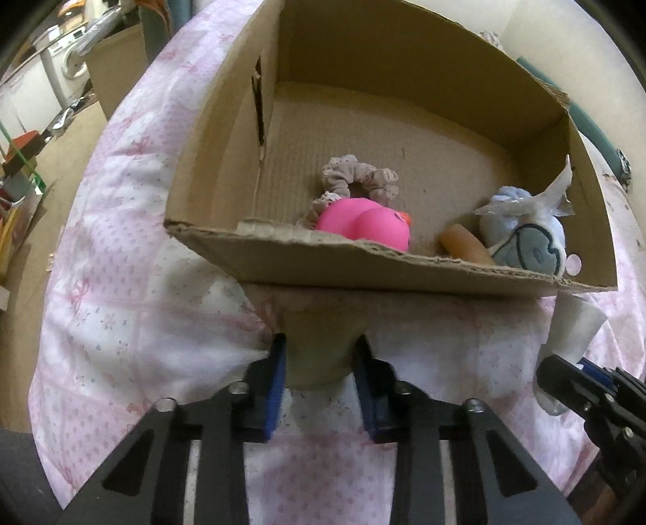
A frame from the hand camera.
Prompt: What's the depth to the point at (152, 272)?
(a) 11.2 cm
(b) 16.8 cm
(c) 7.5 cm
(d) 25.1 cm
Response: a

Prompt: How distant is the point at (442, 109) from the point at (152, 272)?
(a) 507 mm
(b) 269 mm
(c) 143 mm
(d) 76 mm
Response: b

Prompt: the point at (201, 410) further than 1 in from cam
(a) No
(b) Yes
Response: b

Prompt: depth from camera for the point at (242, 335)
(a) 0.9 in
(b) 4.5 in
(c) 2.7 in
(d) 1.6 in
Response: b

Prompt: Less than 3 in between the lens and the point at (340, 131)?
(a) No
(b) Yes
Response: a

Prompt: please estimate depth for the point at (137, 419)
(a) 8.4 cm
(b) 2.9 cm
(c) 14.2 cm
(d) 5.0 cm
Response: a

